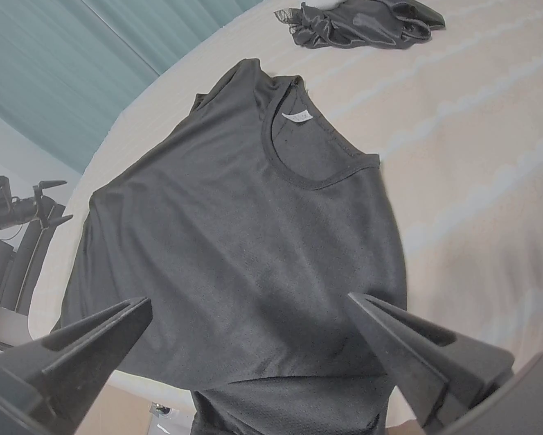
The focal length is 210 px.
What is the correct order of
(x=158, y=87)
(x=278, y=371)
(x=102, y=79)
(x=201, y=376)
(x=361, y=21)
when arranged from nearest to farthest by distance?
(x=278, y=371) < (x=201, y=376) < (x=361, y=21) < (x=158, y=87) < (x=102, y=79)

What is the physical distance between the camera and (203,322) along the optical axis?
0.166 metres

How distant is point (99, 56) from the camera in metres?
0.997

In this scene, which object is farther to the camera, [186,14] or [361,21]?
[186,14]

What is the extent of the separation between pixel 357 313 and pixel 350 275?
0.156ft

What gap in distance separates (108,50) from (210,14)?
818 millimetres

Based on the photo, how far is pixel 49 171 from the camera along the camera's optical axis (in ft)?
4.999

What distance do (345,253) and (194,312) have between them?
13.5 centimetres

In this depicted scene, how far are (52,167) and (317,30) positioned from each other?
110.12 inches

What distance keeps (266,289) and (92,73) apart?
2.047 meters

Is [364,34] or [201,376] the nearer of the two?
[201,376]

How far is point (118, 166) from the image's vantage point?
0.531 meters

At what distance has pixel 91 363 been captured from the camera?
1.77 inches

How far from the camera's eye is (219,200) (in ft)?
0.755

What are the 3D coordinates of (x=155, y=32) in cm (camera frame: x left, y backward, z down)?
(76.9, -99.9, -127.3)

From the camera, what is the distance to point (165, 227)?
254 mm

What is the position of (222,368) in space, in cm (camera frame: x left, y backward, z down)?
(3.2, -13.6, 11.0)

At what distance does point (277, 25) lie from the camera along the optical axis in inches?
17.51

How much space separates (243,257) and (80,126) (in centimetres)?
236.4

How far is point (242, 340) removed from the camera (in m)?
0.142

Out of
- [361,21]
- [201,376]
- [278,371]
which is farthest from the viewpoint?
[361,21]

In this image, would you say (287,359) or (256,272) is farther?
(256,272)

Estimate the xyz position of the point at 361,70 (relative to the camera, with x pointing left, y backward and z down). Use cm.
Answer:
(-11.7, -21.8, -17.6)
